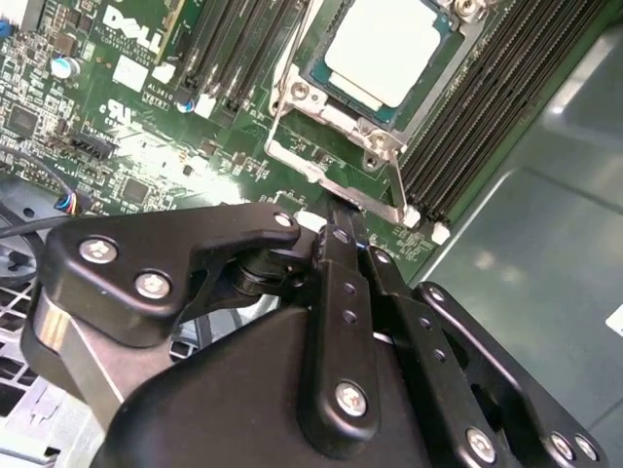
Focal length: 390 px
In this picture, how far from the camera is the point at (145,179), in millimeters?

approx. 200 millimeters

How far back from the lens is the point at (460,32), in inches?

approx. 7.2 inches

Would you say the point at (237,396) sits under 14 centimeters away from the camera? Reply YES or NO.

YES

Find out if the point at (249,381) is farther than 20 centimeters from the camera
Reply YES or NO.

NO

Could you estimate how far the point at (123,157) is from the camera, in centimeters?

approx. 19.5 centimeters

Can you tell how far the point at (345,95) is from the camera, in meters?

approx. 0.185 meters

